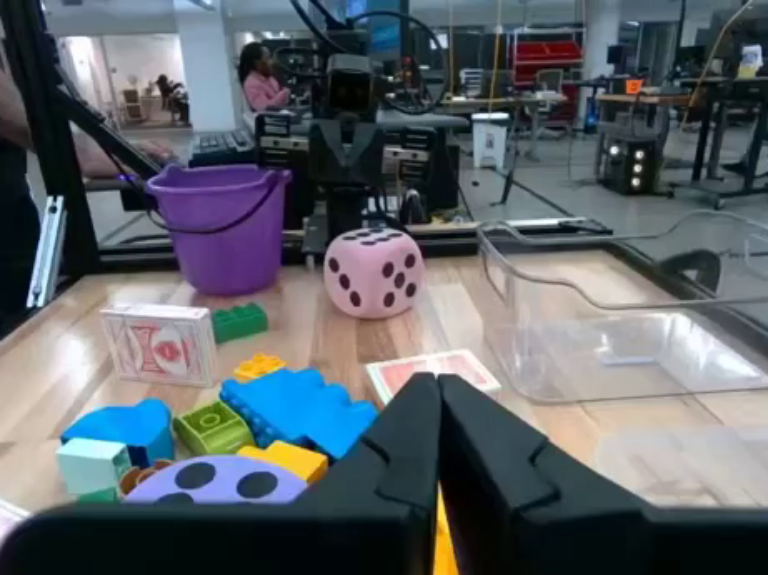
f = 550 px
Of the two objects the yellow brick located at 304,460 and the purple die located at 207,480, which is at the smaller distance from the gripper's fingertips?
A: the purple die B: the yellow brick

A

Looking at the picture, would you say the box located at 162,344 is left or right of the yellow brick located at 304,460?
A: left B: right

A

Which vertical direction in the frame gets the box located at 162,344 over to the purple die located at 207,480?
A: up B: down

B

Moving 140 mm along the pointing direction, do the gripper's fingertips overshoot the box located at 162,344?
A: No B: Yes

A

